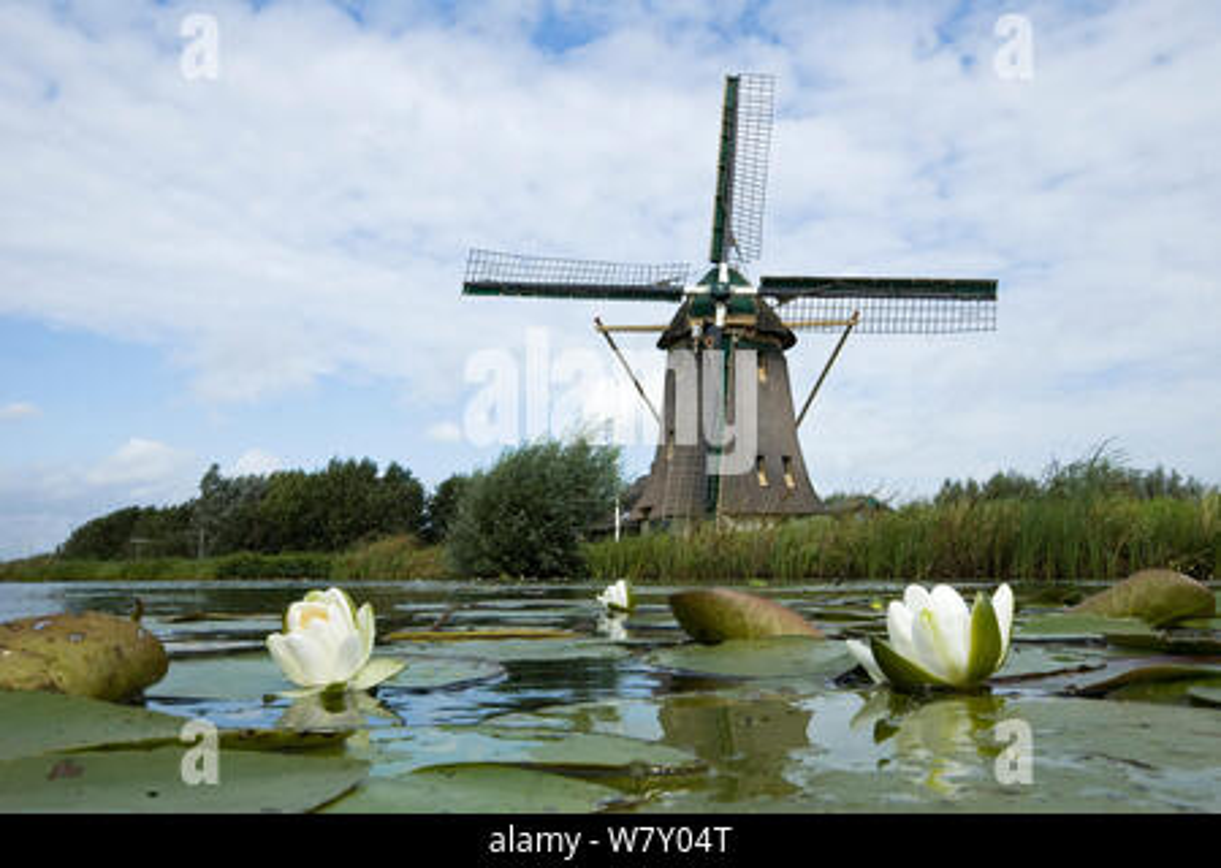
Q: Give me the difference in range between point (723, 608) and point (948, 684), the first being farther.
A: That's about 323 mm.
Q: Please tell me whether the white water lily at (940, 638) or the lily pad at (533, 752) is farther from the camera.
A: Probably the white water lily.
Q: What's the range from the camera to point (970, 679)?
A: About 1018 mm.
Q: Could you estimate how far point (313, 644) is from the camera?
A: Close to 1024 mm.
